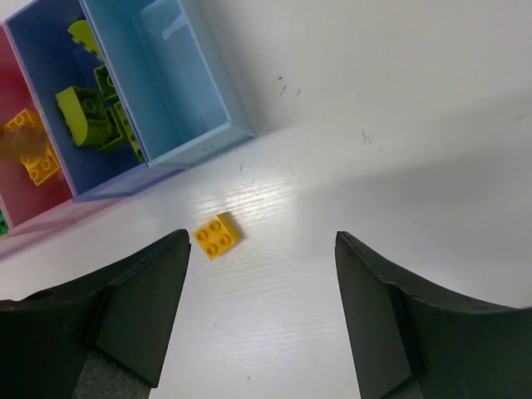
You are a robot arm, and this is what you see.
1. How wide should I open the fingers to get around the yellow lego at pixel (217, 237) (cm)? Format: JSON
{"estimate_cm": 3.7}
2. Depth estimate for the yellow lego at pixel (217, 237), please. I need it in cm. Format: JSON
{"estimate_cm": 30.1}
